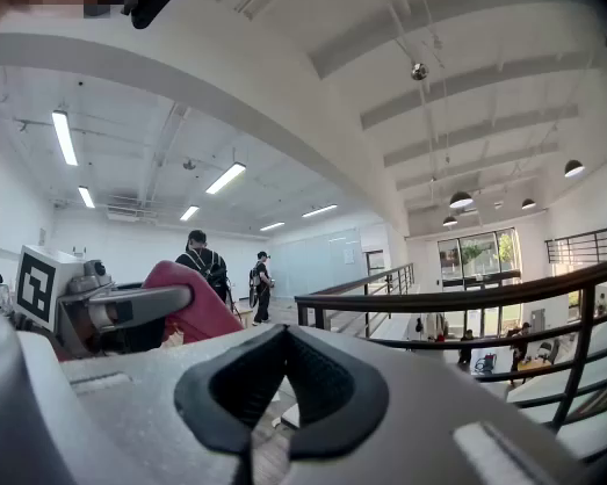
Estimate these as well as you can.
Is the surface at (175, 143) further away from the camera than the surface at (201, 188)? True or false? false
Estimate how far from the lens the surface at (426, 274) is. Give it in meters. 6.29 m
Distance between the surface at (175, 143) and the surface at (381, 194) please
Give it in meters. 3.86 m
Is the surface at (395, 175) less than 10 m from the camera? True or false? true
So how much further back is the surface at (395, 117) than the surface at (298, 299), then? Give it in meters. 1.63 m
